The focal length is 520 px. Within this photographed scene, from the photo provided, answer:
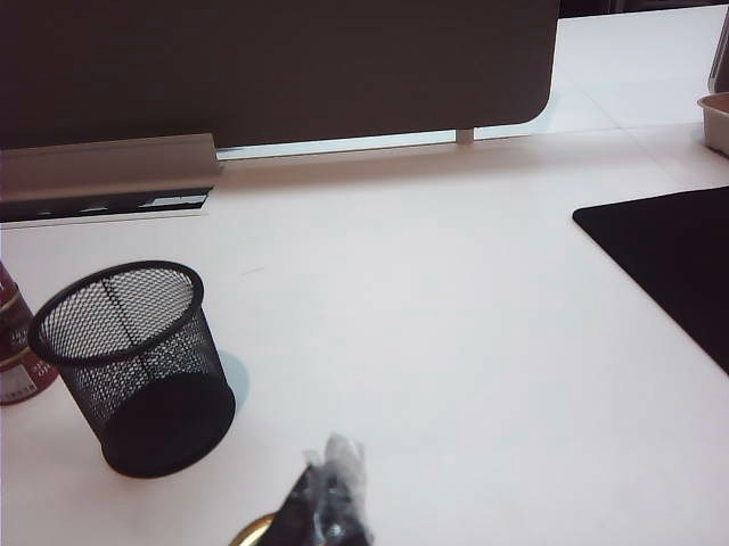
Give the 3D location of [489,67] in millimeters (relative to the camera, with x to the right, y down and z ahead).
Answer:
(138, -239, 610)

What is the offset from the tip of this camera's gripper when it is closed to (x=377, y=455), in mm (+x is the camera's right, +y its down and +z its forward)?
(13, 72, 210)

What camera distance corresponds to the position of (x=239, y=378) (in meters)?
0.37

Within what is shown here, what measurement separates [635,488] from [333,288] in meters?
0.27

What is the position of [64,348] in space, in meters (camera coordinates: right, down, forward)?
(-0.175, 0.044, 0.297)

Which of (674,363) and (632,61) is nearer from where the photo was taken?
(674,363)

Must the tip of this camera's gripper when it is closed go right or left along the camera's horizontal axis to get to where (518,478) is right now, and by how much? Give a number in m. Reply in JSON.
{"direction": "right", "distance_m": 0.090}

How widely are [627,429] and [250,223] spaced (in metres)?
0.41

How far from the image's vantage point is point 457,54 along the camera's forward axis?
0.60m

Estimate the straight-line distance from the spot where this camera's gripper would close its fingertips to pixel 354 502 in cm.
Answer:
20.8

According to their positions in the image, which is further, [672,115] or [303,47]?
[672,115]

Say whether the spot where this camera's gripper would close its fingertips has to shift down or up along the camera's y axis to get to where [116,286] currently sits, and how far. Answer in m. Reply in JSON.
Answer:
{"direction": "up", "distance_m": 0.028}

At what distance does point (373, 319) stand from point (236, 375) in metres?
0.11

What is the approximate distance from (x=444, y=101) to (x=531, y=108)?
0.352 feet

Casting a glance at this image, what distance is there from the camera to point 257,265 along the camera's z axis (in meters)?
0.49

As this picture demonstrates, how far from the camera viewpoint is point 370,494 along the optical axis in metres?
0.29

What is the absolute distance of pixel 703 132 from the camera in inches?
25.71

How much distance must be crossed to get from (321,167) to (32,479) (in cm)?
46.5

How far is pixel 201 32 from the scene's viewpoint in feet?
1.94

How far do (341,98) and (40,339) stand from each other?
1.518 feet

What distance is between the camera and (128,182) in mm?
673

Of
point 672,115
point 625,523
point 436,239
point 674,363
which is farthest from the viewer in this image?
point 672,115

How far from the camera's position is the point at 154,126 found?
666 mm

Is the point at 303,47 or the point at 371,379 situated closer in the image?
the point at 371,379

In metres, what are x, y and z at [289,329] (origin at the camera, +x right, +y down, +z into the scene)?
(-0.064, 0.046, 0.408)

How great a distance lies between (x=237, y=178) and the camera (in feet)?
2.19

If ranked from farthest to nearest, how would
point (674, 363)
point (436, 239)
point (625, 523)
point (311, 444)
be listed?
point (436, 239) → point (674, 363) → point (311, 444) → point (625, 523)
